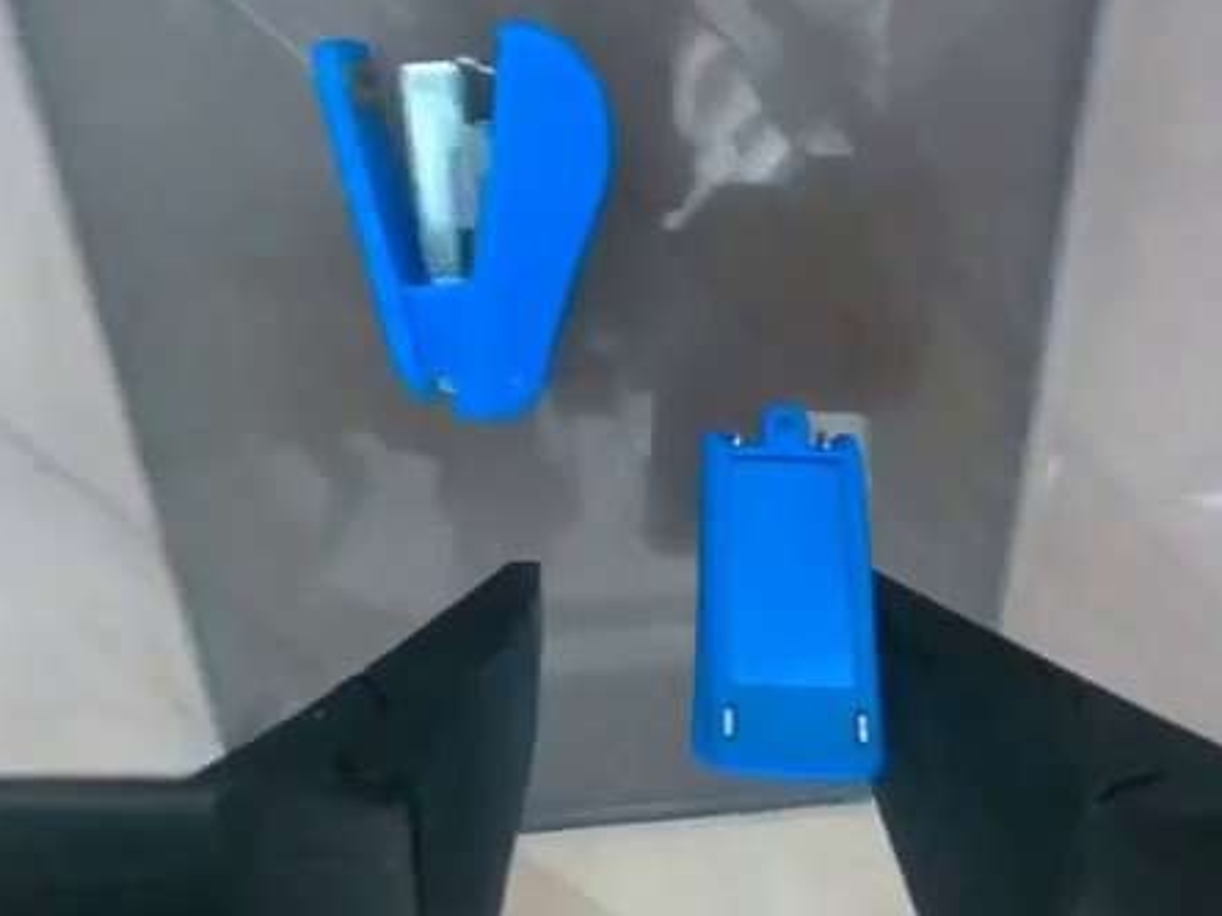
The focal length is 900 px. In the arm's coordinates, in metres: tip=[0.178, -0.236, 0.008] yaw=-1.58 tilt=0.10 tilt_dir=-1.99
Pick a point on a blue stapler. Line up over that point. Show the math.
Blue stapler: at (787, 605)
Going straight down, the gripper lands at: (695, 601)
Offset right in the image ≈ 0.005 m
Offset up in the image ≈ 0.013 m
Image right, in the arm's axes = (cos(yaw), sin(yaw)) = (cos(-1.58), sin(-1.58)) = (-0.009, -1.000)
Image up, in the arm's axes = (-sin(yaw), cos(yaw)) = (1.000, -0.009)
Move = offset right × image right + offset up × image up = 0.005 × (-0.009, -1.000) + 0.013 × (1.000, -0.009) = (0.013, -0.005) m
Goal = tip + move = (0.178, -0.236) + (0.013, -0.005) = (0.191, -0.241) m
Length of the move = √(0.013² + (-0.005)²) = 0.014 m
Lined up before moving (within 0.02 m)? 0.014 < 0.02, so yes
